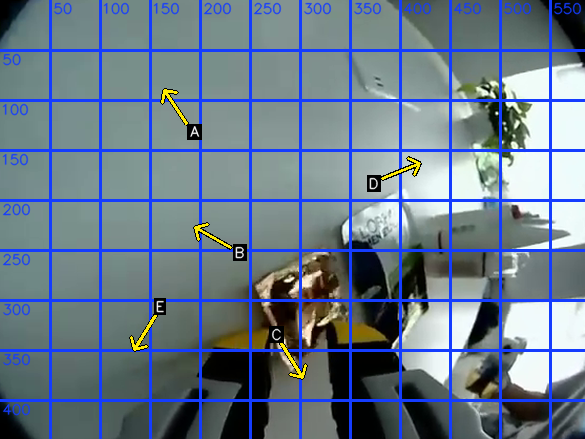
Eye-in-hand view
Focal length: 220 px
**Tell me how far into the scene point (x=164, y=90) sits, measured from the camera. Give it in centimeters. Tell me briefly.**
Estimated at 9.8 cm.

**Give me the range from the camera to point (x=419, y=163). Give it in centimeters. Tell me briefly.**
Its depth is about 25.9 cm.

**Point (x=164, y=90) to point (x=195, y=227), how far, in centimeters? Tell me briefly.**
Just about 8.4 cm.

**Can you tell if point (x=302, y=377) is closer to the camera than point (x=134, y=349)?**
No.

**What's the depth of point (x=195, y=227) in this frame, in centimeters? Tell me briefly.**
Estimated at 10.6 cm.

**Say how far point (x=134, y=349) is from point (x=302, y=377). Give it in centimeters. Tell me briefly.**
Just about 11.0 cm.

